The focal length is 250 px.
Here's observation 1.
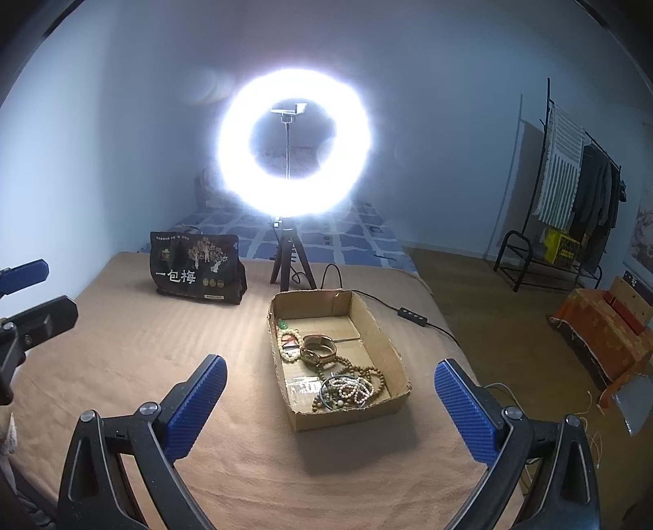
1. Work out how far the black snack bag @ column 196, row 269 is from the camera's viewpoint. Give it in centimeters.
50.0 centimeters
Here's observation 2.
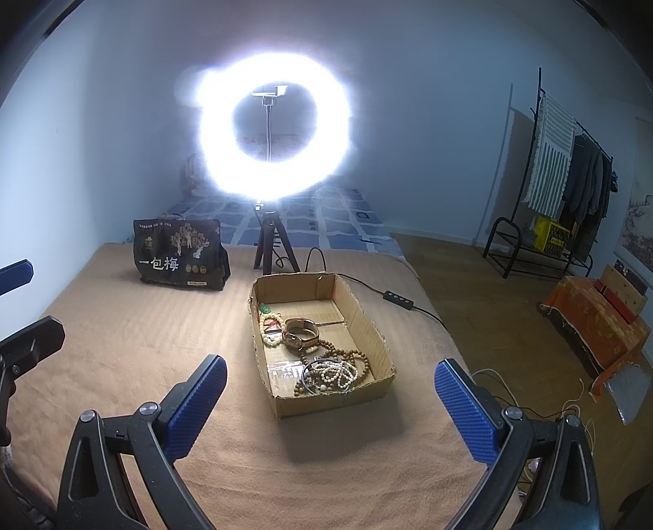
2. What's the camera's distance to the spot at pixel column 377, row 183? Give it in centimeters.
168.7 centimeters
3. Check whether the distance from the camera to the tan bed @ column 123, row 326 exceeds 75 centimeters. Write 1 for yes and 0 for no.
0
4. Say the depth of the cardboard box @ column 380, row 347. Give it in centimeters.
36.1 centimeters
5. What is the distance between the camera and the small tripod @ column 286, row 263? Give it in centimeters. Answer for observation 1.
50.9 centimeters
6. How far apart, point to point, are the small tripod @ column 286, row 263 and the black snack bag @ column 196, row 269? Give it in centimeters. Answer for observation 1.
20.6 centimeters
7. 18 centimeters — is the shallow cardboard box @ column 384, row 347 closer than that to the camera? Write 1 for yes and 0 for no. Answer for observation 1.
0
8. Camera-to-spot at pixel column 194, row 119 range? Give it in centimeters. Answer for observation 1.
90.2 centimeters
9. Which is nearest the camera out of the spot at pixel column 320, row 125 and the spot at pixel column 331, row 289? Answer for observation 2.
the spot at pixel column 320, row 125
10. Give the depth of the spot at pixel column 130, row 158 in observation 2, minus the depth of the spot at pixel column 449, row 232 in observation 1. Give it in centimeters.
-123.8 centimeters
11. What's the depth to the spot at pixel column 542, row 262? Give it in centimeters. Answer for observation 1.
147.3 centimeters
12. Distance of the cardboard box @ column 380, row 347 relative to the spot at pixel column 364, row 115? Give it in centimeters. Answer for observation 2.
160.8 centimeters
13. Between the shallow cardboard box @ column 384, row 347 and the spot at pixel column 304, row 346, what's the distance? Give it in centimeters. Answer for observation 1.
13.3 centimeters
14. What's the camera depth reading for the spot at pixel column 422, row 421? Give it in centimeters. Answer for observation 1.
32.4 centimeters
